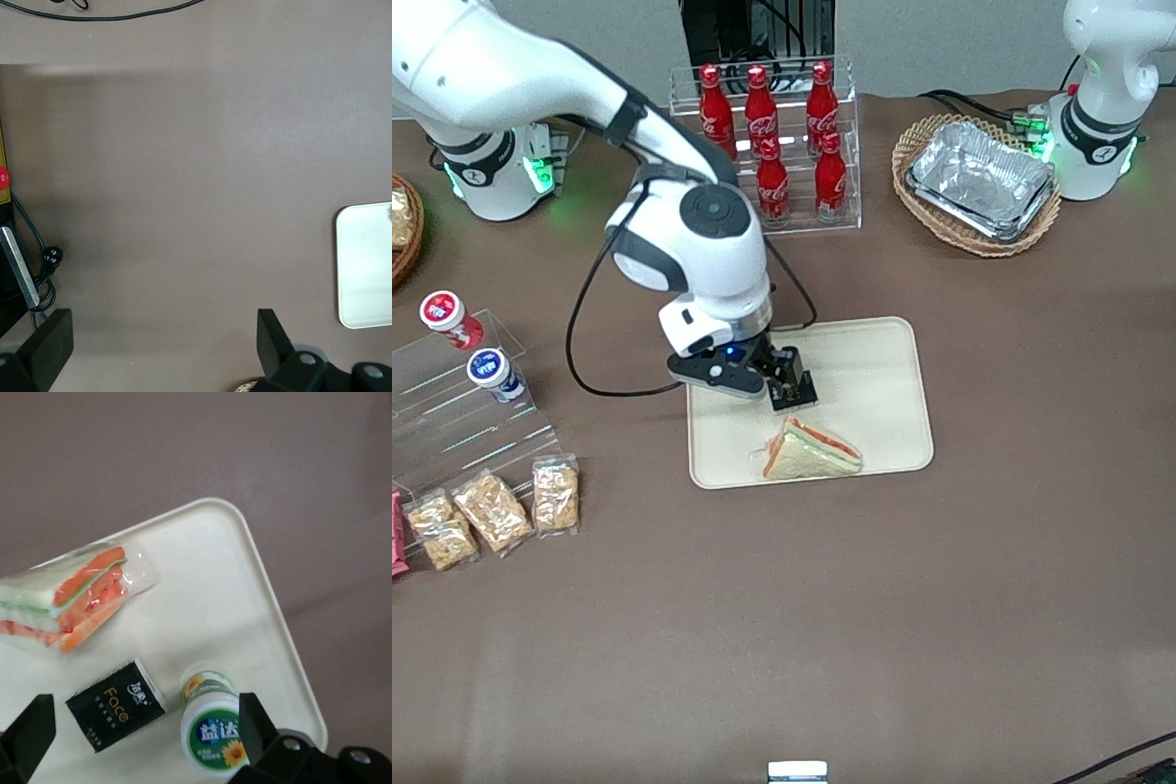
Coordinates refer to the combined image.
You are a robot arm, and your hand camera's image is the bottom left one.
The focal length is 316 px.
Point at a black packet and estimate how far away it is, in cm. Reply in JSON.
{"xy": [116, 705], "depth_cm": 27.1}
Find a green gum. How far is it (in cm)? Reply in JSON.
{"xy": [213, 727], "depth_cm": 21.4}
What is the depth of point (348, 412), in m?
0.29
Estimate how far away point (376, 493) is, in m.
0.29
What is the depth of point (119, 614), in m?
0.30
